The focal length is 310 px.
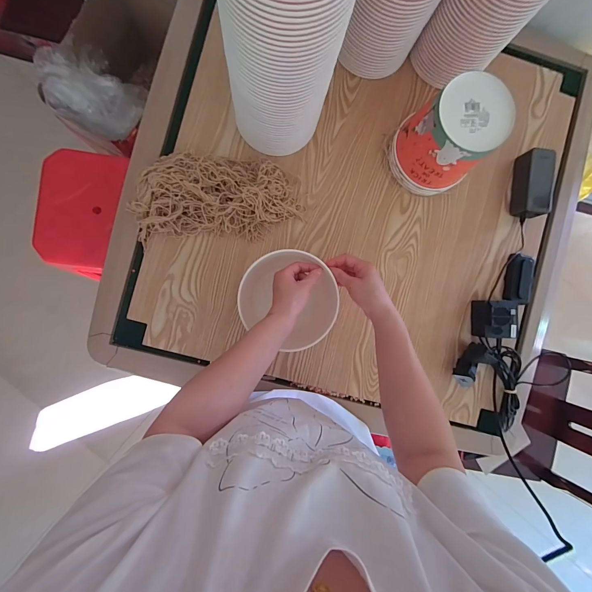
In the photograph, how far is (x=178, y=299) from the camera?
0.619 meters

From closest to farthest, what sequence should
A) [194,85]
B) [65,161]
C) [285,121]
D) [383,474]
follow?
[383,474] < [285,121] < [194,85] < [65,161]

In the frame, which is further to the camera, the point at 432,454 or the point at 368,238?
the point at 368,238

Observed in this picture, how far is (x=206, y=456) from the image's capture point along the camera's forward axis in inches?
12.20

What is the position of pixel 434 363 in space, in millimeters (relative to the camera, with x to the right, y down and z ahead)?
(295, 145, 679)

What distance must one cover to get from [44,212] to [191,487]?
0.815m

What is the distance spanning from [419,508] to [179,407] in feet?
0.968

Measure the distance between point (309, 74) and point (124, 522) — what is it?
21.81 inches

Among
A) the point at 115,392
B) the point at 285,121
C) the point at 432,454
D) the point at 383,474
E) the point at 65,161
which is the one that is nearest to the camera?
the point at 383,474

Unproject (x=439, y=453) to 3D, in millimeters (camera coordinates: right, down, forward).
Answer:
(189, 208, 419)

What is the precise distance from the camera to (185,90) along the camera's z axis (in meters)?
0.625

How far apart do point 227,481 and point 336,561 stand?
10.3 centimetres

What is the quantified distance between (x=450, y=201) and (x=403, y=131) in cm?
18.5

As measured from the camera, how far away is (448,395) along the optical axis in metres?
0.677

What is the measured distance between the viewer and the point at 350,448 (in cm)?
34.8

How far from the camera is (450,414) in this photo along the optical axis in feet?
2.217

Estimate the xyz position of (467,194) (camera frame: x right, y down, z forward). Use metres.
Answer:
(0.367, -0.220, 0.679)

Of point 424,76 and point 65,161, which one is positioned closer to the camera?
point 424,76

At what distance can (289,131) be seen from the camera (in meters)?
0.558

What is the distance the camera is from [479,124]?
514 millimetres

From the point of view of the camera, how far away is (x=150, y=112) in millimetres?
624

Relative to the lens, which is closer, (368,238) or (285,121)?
(285,121)

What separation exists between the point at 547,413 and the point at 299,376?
38.98 inches
